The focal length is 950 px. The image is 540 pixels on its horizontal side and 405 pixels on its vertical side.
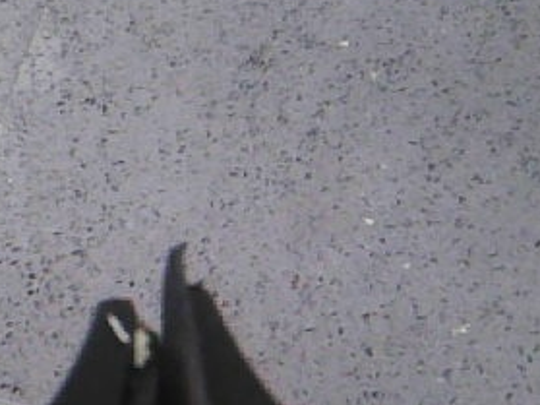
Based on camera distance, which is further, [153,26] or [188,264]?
[153,26]

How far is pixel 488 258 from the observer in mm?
324

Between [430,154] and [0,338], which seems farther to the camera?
[430,154]

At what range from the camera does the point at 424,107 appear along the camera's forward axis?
35.0 cm

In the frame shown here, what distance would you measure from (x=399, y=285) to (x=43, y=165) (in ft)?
0.403

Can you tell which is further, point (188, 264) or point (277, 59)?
point (277, 59)

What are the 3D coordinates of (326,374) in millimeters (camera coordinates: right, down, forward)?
(16, 51, 298)

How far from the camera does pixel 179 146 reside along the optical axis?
32.9 cm

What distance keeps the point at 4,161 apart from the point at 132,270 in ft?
0.194

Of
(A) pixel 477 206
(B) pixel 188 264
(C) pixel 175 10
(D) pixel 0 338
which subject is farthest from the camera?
(C) pixel 175 10

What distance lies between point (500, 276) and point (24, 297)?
0.152m

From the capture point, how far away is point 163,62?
34.4cm

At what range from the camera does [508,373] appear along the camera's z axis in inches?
12.09

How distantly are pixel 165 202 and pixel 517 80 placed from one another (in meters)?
0.139

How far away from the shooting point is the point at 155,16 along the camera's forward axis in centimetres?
35.4

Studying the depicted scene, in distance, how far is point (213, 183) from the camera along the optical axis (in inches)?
12.74

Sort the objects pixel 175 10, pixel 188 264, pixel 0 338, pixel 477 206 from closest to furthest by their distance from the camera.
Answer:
pixel 0 338, pixel 188 264, pixel 477 206, pixel 175 10

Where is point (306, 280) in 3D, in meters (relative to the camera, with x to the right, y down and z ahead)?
(0.011, 0.024, 0.312)

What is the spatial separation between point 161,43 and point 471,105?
0.372 feet

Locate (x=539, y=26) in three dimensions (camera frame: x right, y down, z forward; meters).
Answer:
(0.101, -0.067, 0.375)

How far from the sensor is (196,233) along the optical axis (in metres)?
0.314

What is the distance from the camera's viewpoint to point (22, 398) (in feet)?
0.923

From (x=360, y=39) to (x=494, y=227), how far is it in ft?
0.278
